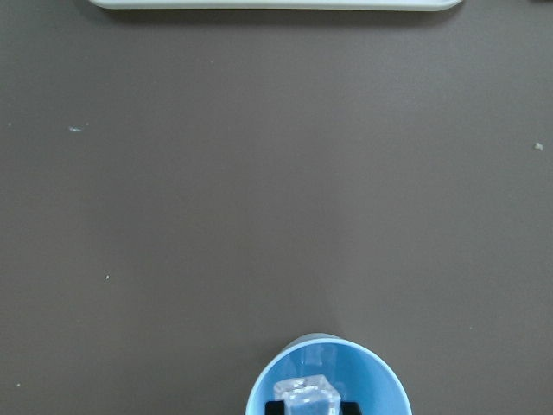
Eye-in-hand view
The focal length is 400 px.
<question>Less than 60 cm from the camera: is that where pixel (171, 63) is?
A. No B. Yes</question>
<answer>B</answer>
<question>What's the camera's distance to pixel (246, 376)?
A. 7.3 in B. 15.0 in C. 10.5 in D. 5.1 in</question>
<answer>C</answer>
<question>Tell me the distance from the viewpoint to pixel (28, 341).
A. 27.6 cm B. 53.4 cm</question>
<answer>A</answer>
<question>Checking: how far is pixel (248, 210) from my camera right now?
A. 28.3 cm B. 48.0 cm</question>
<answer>A</answer>
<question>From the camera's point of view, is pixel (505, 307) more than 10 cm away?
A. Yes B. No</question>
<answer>A</answer>
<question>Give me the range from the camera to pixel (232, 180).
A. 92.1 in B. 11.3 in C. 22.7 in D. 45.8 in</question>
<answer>B</answer>
